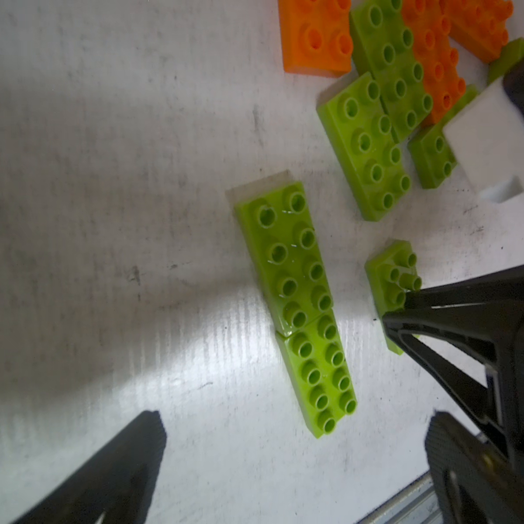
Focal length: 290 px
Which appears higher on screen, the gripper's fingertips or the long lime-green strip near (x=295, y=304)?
In the photo, the long lime-green strip near (x=295, y=304) appears higher than the gripper's fingertips.
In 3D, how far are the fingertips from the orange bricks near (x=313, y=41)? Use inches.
About 5.5 inches from the orange bricks near (x=313, y=41).
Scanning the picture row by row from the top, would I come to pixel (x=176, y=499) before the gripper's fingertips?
No.
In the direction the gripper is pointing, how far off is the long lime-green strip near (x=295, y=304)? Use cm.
Estimated 5.2 centimetres.
